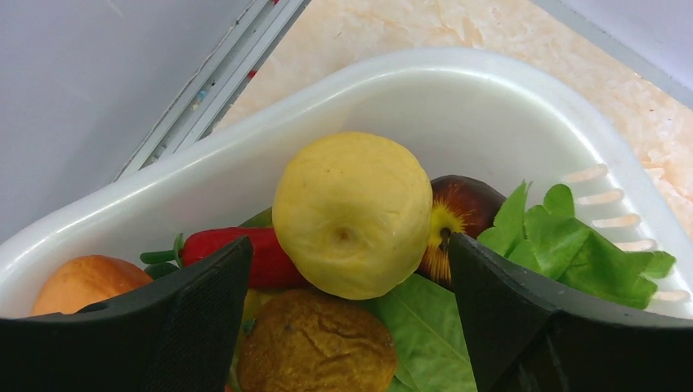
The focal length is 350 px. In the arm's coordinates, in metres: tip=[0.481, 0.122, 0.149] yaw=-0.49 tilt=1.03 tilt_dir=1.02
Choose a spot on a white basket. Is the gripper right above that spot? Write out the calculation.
White basket: pixel (494, 124)
Where the gripper would land: (352, 241)
Offset right in the picture ≈ 0.062 m
Offset up in the picture ≈ 0.051 m
Picture right, in the arm's axes = (cos(yaw), sin(yaw)) = (cos(-0.49), sin(-0.49)) = (0.882, -0.471)
Picture up, in the arm's axes = (-sin(yaw), cos(yaw)) = (0.471, 0.882)
Move = offset right * picture right + offset up * picture up = 0.062 * (0.882, -0.471) + 0.051 * (0.471, 0.882) = (0.079, 0.016) m
Goal = tip + move = (0.481, 0.122) + (0.079, 0.016) = (0.560, 0.138) m
Distance to move = sqrt(0.079^2 + 0.016^2) = 0.081 m
Lined up (within 0.02 m)? 0.081 >= 0.02, so no
